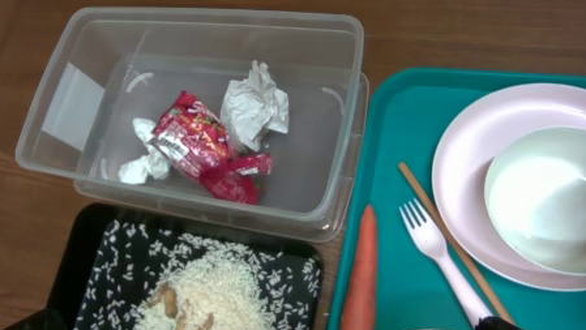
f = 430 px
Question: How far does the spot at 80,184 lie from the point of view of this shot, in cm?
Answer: 47.6 cm, roughly.

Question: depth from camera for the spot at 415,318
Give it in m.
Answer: 0.371 m.

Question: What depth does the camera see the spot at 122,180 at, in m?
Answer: 0.459 m from the camera.

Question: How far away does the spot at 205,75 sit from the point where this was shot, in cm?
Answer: I'd say 49.5 cm.

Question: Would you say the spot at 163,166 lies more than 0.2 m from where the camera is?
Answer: yes

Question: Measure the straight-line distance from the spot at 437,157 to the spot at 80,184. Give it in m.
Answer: roughly 0.388 m

